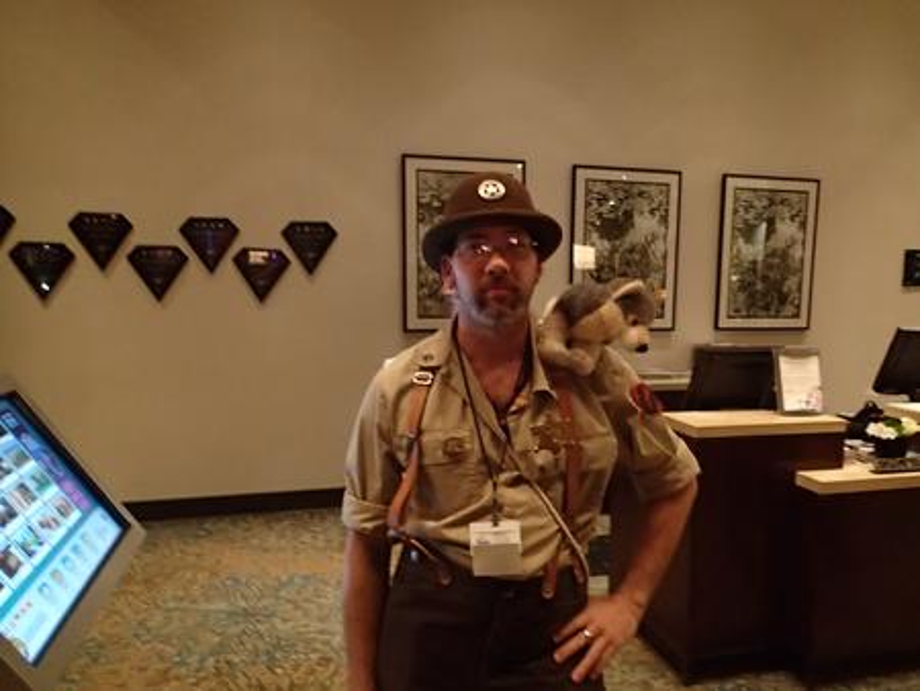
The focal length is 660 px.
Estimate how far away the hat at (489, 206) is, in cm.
129.7
